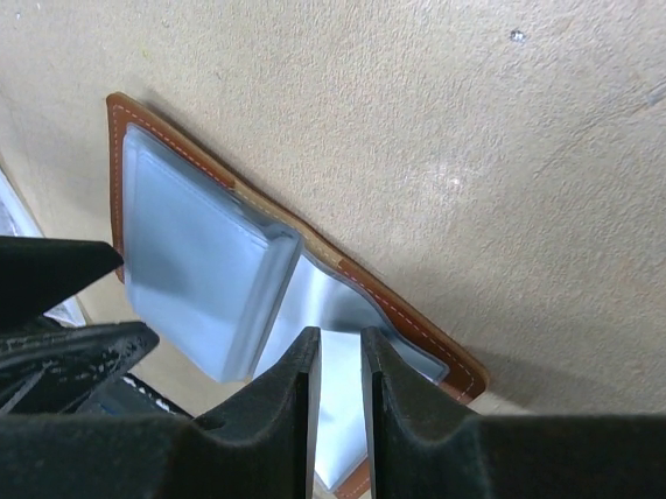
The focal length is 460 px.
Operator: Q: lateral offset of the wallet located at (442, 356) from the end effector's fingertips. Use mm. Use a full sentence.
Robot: The side offset from the fingertips to the wallet located at (442, 356) works out to 31 millimetres to the right.
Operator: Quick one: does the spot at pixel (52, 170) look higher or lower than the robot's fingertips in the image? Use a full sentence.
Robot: The spot at pixel (52, 170) is higher in the image.
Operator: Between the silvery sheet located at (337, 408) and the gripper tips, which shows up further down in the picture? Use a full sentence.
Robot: In the picture, the silvery sheet located at (337, 408) appears further down.
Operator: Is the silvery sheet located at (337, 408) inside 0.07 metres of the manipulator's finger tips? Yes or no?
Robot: yes
